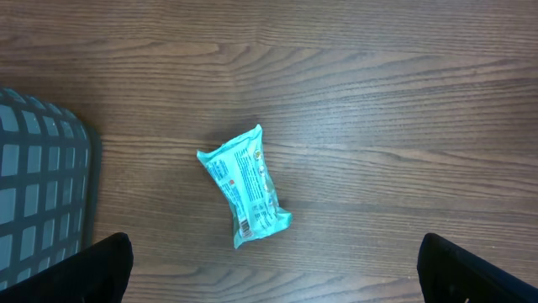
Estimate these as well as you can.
1. What is the current distance between the fingertips and the packet at (234, 164)? Reply in plain English.
From the fingertips, the distance to the packet at (234, 164) comes to 8.9 inches.
